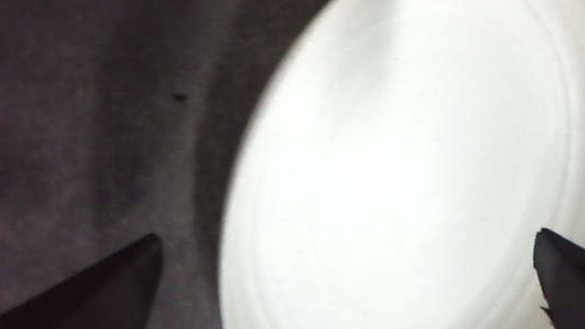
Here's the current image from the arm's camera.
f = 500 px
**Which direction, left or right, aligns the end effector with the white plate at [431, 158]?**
right

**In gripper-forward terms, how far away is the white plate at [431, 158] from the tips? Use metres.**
0.085

